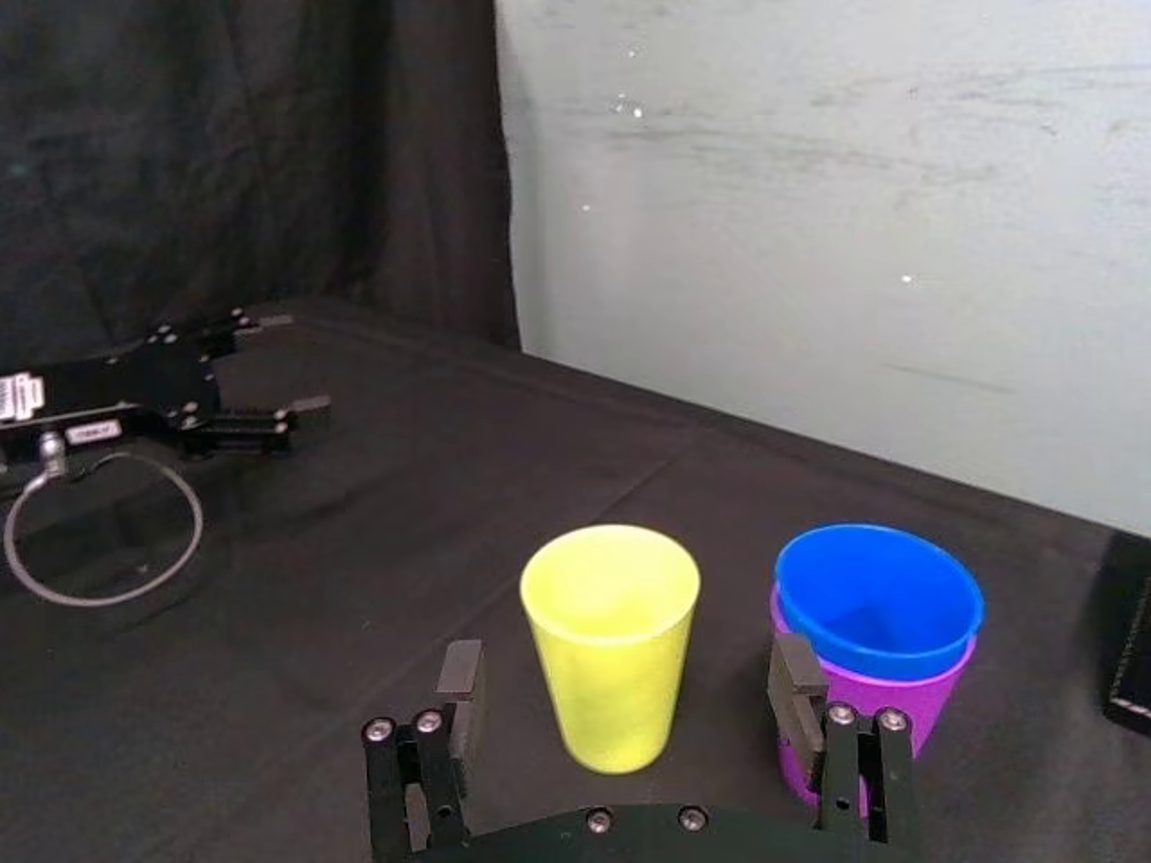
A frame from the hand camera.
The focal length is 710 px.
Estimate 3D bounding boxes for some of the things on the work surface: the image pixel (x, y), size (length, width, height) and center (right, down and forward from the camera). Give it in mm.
- yellow cup: [608, 608]; [63, 61, 82]; [15, 90, 275] mm

